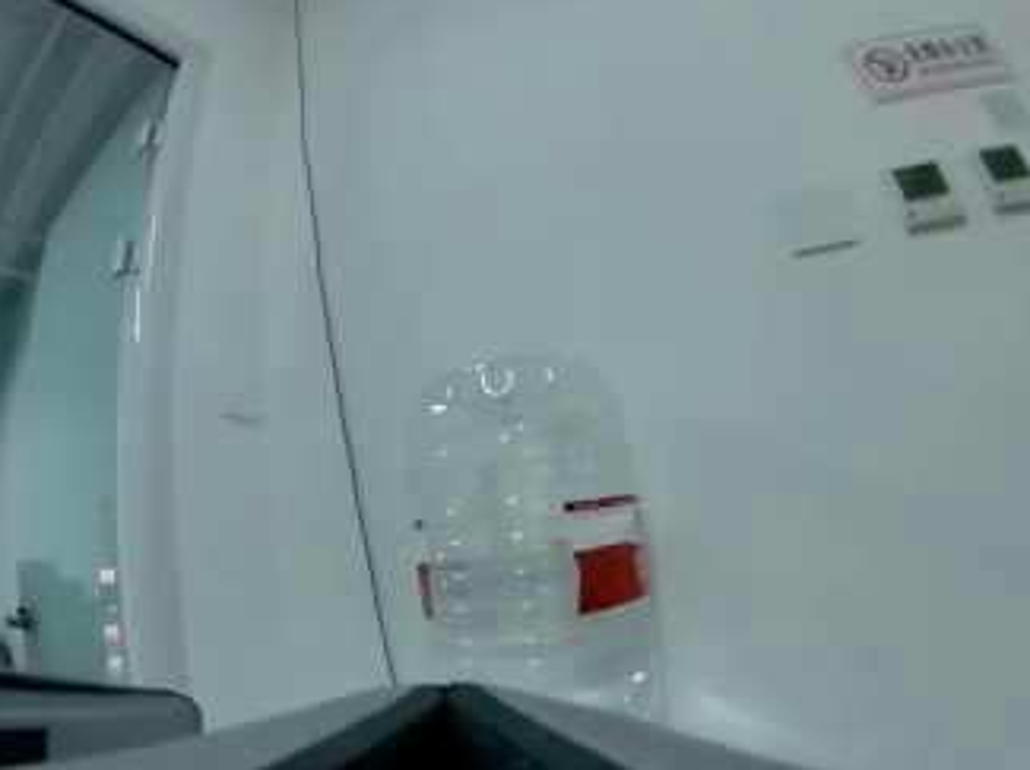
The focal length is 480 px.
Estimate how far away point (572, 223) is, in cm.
67.8
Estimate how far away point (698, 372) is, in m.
0.575
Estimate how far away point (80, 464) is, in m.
0.883
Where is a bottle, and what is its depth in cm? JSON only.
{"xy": [524, 527], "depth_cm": 42.7}
